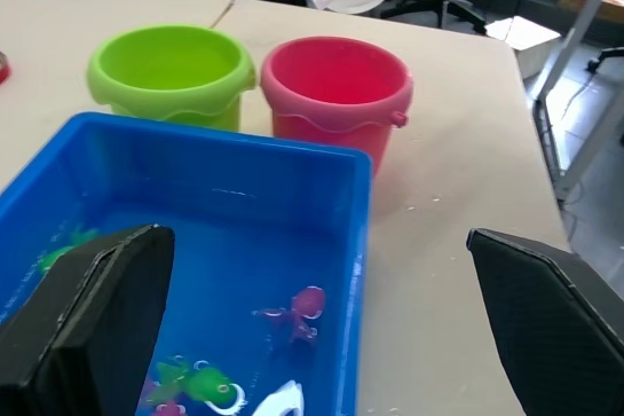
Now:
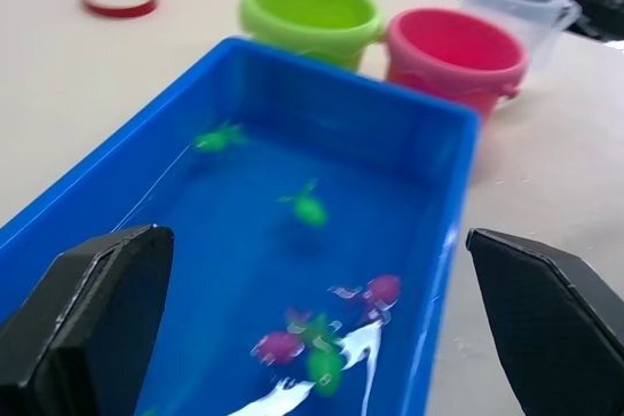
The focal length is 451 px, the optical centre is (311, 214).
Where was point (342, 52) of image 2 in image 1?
[212, 108]
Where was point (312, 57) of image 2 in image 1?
[178, 119]
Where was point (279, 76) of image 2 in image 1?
[145, 147]
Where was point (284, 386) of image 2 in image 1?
out of view
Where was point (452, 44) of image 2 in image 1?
[334, 72]
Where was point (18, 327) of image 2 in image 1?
on the gripper
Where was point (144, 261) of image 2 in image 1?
on the gripper
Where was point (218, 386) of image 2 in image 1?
out of view
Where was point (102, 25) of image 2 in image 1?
out of view
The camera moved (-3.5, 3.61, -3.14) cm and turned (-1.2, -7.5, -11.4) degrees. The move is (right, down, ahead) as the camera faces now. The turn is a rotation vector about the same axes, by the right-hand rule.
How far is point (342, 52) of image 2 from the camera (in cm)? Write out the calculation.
In image 1: (212, 108)
Lens distortion: small
Corrected for the turn = (212, 108) rotated by (1.2, 7.5, 11.4) degrees = (295, 88)
Parallax in x = 295 - 342 = -47 px
Pixels from centre = 295 - 311 = -16 px
Depth = (focal length · move right - pixels from centre · move ahead) / parallax = (451 · (-3.5) - (-16) · (-3.14)) / (-47) = (-1578.5 - 50.24) / (-47) = -1628.74 / (-47) = 34.7 cm
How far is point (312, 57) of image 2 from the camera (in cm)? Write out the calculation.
In image 1: (178, 119)
Lens distortion: small
Corrected for the turn = (178, 119) rotated by (1.2, 7.5, 11.4) degrees = (261, 94)
Parallax in x = 261 - 312 = -51 px
Pixels from centre = 261 - 311 = -50 px
Depth = (focal length · move right - pixels from centre · move ahead) / parallax = (451 · (-3.5) - (-50) · (-3.14)) / (-51) = (-1578.5 - 157) / (-51) = -1735.5 / (-51) = 34.0 cm
